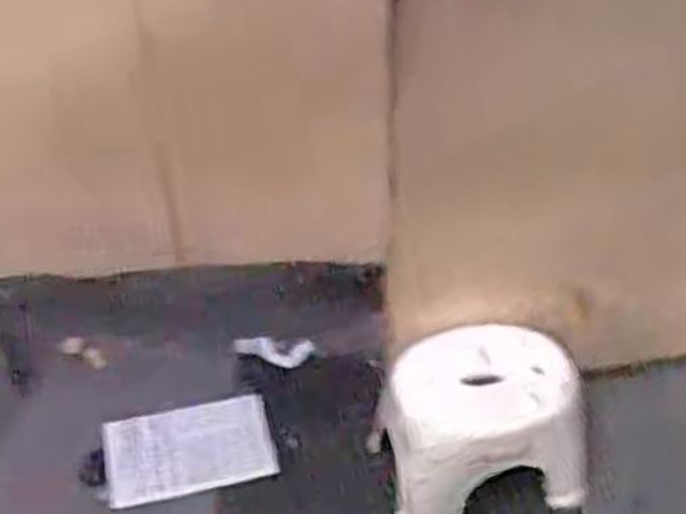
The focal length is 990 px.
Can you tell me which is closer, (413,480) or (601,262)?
(413,480)

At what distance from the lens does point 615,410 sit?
6.028 feet

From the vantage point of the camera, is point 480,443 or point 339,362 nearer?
point 480,443

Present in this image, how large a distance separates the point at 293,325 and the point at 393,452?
41.0 cm

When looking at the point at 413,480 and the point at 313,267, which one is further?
the point at 313,267

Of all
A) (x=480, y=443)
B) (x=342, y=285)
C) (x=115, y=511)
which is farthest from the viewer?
(x=342, y=285)

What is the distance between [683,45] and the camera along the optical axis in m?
1.463

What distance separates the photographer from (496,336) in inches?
63.11

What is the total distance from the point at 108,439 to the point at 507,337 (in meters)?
0.698

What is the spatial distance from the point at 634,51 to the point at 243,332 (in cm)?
89.8

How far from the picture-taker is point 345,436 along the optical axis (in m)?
1.838

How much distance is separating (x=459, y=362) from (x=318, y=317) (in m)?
0.407

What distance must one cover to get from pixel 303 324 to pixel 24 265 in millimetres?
582

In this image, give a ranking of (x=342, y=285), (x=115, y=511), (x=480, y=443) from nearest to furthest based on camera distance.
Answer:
(x=480, y=443)
(x=115, y=511)
(x=342, y=285)

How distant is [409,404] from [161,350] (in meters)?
0.579

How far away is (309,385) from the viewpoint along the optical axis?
190.5 cm

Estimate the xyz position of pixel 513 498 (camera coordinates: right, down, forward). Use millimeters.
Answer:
(270, 382, 1574)

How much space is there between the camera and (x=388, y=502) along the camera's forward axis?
163.2 centimetres

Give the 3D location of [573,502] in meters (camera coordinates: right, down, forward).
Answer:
(0.372, 0.397, 1.606)

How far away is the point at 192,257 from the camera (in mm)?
1949

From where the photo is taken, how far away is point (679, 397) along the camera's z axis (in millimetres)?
1816

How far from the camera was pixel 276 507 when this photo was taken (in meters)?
1.691

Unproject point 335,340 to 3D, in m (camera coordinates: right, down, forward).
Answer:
(-0.014, 0.161, 1.913)
